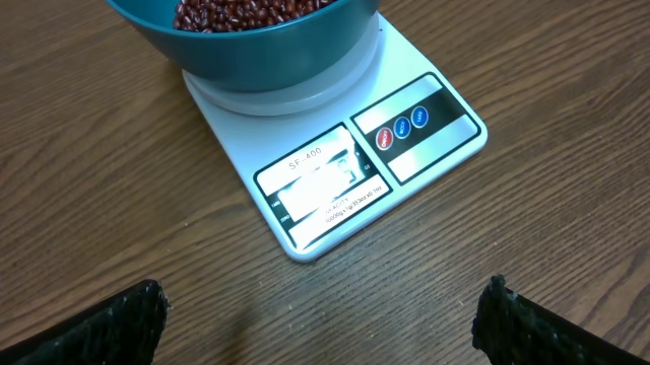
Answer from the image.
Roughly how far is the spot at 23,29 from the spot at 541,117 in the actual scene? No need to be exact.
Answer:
447mm
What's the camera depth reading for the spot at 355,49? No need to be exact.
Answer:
212mm
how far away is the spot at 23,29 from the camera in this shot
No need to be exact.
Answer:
301mm
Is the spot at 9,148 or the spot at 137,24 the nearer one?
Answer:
The spot at 137,24
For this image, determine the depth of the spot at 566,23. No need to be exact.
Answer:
265mm
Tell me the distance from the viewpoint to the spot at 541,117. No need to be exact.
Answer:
233mm
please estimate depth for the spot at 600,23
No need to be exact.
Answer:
263mm
